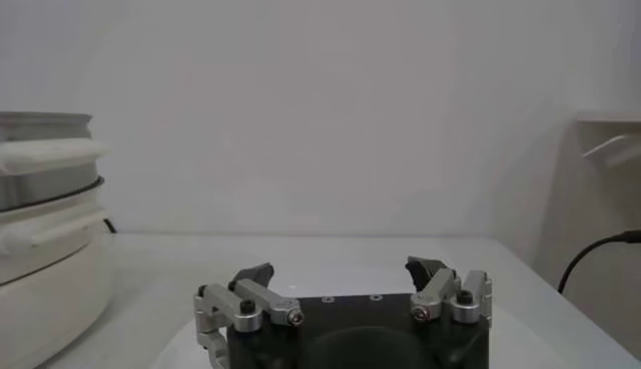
The camera is separated from the spot at column 601, row 28 by 48.5 centimeters.
Relative to the camera, the spot at column 522, row 296 sits at a depth of 39.1 centimeters.
The 3D distance between the spot at column 91, row 210 and the spot at column 518, row 217 comes to 62.0 centimeters.
When the spot at column 91, row 210 and the spot at column 194, row 55 are compared by distance to the camera, the closer is the spot at column 91, row 210.
